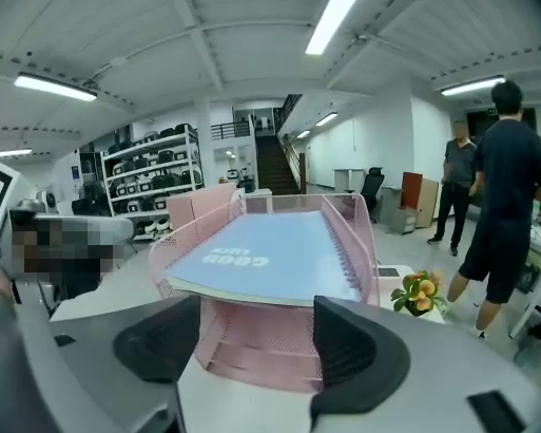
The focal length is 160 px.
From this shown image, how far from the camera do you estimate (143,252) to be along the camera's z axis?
243.4 centimetres

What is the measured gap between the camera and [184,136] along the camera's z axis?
2.233 meters

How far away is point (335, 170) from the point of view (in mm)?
4086

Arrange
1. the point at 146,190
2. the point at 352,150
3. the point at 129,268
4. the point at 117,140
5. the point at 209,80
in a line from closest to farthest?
the point at 129,268 < the point at 209,80 < the point at 146,190 < the point at 352,150 < the point at 117,140

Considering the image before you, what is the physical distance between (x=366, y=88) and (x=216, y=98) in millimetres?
3119

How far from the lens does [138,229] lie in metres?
2.767

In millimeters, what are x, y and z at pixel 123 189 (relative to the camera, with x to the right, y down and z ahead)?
(-3019, -574, 2512)

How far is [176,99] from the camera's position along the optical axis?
238.8 centimetres

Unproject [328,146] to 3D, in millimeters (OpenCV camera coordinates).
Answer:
(1985, -2367, 5042)

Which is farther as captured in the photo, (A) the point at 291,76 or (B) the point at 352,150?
(B) the point at 352,150

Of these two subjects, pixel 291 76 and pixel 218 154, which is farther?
pixel 218 154

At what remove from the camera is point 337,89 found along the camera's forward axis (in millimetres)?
2662

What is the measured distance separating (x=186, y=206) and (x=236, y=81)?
3386 mm

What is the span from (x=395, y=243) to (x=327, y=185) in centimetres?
372.8

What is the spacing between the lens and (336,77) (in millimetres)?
2142

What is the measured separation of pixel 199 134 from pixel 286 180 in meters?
3.718

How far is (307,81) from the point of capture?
8.362ft
